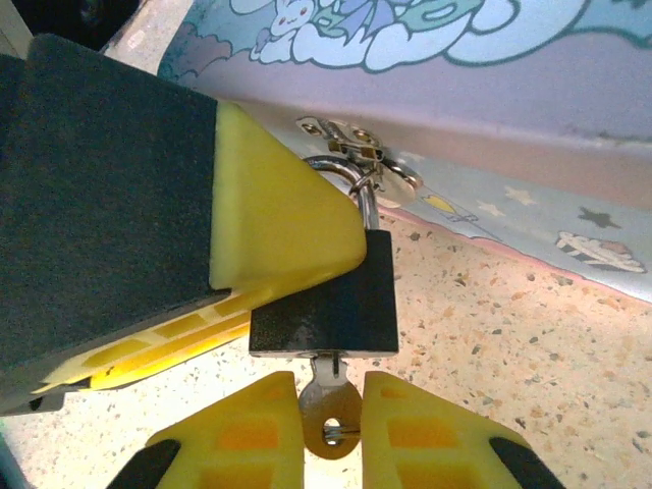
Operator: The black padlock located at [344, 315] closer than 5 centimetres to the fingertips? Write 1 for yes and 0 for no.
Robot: 1
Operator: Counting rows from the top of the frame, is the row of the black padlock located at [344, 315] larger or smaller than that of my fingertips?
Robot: smaller
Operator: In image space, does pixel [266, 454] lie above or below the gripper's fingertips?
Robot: below
